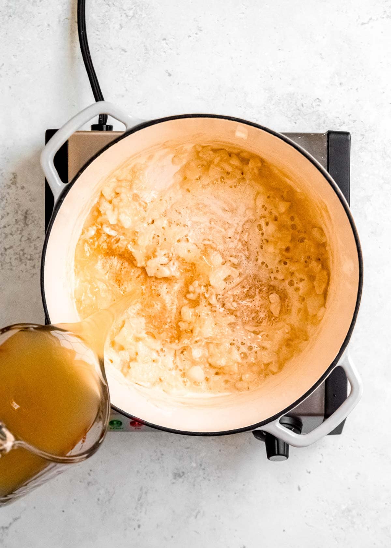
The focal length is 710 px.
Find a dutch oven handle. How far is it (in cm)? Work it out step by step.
Position in the image: (328, 421)
Endpoints: (286, 442), (360, 380)
Size in pixels = √((360 − 286)² + (442 − 380)²) = 97 px
Actual size ≈ 7.7 cm
Depth = focal length × actual size / size in pixels = 710 × 7.7 / 97 = 56.4 cm
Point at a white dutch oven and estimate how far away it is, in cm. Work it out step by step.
Position in the image: (298, 368)
Endpoints: (79, 113), (337, 425)
Size in pixels = √((337 − 79)² + (425 − 113)²) = 405 px
Actual size ≈ 33.6 cm
Depth = focal length × actual size / size in pixels = 710 × 33.6 / 405 = 58.9 cm
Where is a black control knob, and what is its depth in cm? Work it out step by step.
Position in the image: (277, 444)
Endpoints: (266, 454), (297, 417)
Size in pixels = √((297 − 266)² + (454 − 417)²) = 48 px
Actual size ≈ 4.2 cm
Depth = focal length × actual size / size in pixels = 710 × 4.2 / 48 = 62.1 cm
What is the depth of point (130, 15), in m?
0.69
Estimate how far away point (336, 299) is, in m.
0.60
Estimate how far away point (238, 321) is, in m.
0.65
